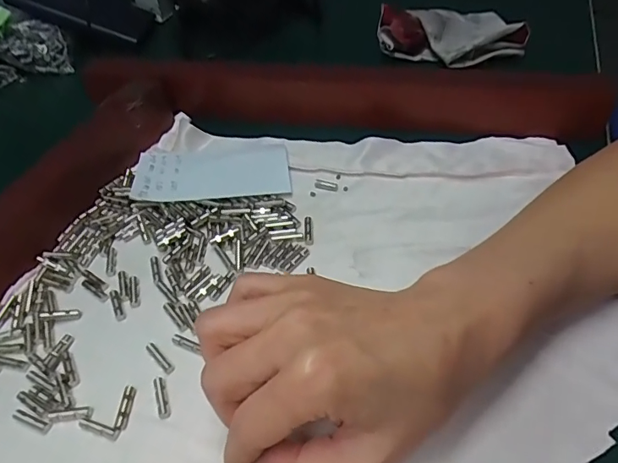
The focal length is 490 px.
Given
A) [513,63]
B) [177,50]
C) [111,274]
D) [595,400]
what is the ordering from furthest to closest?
[177,50] > [513,63] > [111,274] > [595,400]

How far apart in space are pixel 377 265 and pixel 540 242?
9.0 centimetres

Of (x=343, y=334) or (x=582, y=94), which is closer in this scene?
(x=343, y=334)

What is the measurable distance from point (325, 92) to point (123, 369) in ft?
0.770

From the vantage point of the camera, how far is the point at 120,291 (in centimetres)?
28.5

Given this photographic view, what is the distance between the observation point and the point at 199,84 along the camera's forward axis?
37.8 centimetres

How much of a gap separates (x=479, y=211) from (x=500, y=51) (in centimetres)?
18.4

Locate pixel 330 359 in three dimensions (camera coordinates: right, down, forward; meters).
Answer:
(0.007, 0.045, 0.169)

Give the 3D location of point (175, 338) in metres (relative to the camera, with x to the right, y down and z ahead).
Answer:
(-0.072, 0.057, 0.261)

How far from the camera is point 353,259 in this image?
0.288m

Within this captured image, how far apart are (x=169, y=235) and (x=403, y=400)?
0.186m

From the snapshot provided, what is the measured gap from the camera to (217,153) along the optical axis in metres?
0.360

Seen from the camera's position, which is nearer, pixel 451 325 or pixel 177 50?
pixel 451 325

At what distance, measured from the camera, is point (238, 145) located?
368mm

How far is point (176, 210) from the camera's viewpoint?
31.3 cm

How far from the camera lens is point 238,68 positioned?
14.61 inches

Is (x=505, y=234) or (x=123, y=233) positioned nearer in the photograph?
(x=505, y=234)

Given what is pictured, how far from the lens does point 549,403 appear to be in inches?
8.70

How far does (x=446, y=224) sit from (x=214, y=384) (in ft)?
0.571

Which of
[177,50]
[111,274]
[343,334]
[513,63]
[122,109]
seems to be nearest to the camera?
[343,334]

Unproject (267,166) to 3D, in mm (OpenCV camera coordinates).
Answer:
(-29, -47, 345)

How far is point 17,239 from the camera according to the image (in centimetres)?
31.2
